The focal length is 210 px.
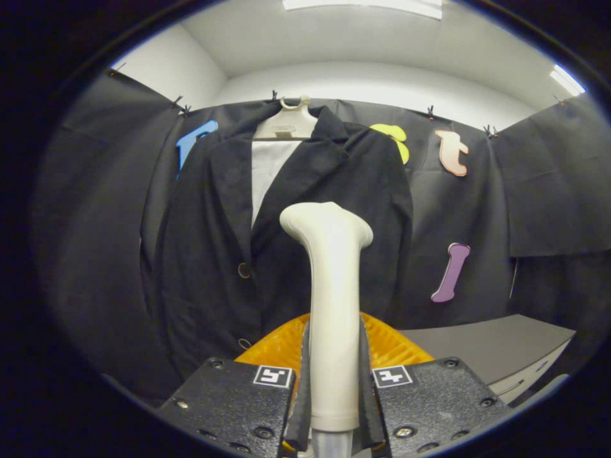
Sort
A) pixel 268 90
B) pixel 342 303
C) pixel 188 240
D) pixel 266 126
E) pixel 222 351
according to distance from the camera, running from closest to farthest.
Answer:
1. pixel 342 303
2. pixel 222 351
3. pixel 188 240
4. pixel 266 126
5. pixel 268 90

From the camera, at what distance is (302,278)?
260 mm

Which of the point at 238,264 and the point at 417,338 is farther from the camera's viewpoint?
the point at 417,338

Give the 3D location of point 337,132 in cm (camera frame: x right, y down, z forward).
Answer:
(4.8, -18.9, 31.7)

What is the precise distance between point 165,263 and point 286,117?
14.45 inches

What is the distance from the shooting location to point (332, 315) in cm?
10.9

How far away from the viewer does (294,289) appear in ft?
0.841

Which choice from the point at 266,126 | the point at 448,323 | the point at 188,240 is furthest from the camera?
the point at 448,323

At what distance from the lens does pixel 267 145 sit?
1.057 ft

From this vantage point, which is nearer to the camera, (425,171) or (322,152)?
(322,152)

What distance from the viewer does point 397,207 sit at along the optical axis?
0.284m

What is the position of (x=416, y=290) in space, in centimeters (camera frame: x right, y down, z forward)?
(43.4, 28.1, 70.9)

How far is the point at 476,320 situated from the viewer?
62.9 cm

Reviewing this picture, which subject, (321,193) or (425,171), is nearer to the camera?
(321,193)

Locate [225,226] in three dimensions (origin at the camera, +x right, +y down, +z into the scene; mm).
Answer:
(-115, -6, 284)

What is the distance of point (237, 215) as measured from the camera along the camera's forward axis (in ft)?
0.910

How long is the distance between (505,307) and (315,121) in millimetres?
1150

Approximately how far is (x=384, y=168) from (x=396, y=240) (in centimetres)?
13.5

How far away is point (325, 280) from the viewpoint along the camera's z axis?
0.126 metres

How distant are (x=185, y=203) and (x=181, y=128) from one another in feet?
3.461

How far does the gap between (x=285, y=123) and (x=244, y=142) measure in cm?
8.6

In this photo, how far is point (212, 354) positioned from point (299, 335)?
246 millimetres

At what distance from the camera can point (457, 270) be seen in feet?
2.296
